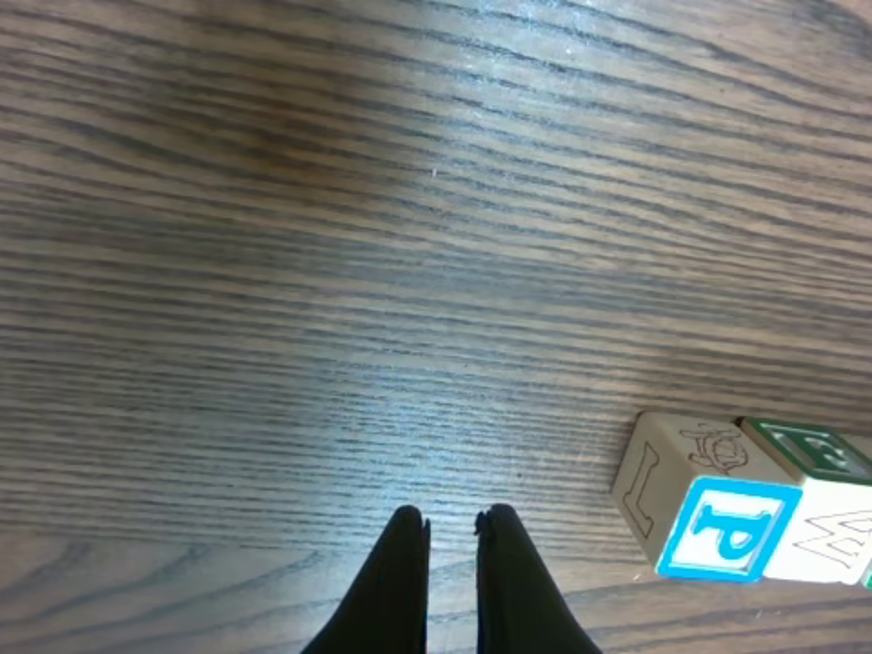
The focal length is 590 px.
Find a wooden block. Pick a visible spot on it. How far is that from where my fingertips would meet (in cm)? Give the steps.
Where the fingertips would meet: pixel (440, 537), depth ≈ 9.5 cm
Wooden block: pixel (703, 493), depth ≈ 13.6 cm
Ahead = object depth - fingertip depth = 13.6 - 9.5 = 4.1 cm
Right of the fingertips ≈ 6.0 cm
Down from the fingertips ≈ 0.4 cm
Total distance = √(ahead² + right² + down²) = √(4.1² + 6.0² + 0.4²) = 7.3 cm
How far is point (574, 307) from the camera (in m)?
0.147
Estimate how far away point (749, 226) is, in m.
0.144
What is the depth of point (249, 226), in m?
0.132
